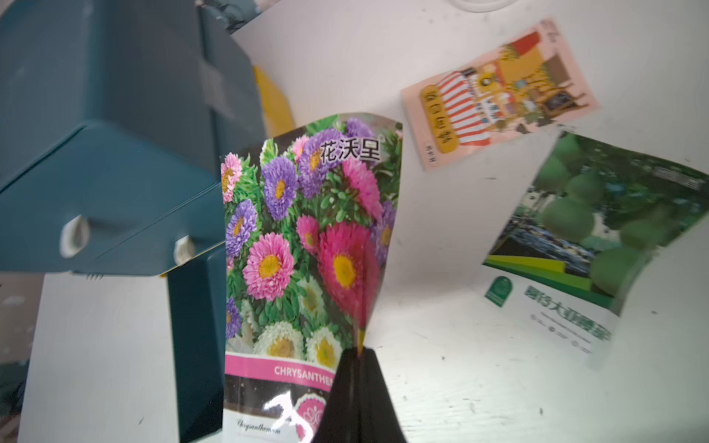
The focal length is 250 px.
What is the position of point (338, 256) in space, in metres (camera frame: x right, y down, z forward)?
(-0.007, 0.015, 0.107)

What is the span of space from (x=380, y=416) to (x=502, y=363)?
8.48 inches

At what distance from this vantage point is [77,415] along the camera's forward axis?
0.39 metres

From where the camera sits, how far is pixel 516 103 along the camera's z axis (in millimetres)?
271

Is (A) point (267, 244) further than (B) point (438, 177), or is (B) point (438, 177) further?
(B) point (438, 177)

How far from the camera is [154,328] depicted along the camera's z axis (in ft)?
1.24

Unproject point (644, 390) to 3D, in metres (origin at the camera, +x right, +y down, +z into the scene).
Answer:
(0.220, 0.121, 0.188)

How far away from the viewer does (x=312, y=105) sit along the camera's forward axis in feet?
1.22

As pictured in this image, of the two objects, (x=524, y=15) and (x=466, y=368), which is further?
(x=524, y=15)

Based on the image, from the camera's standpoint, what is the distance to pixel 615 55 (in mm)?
249

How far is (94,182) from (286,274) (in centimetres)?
12.7

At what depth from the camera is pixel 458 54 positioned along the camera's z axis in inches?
12.20

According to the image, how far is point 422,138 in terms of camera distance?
0.30 meters

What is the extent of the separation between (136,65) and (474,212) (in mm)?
286

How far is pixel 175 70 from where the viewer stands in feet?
0.56

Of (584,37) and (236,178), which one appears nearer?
(236,178)

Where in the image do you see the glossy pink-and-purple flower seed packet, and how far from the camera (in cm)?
(307, 237), 11.5 cm

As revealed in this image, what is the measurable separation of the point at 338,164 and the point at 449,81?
0.871 feet
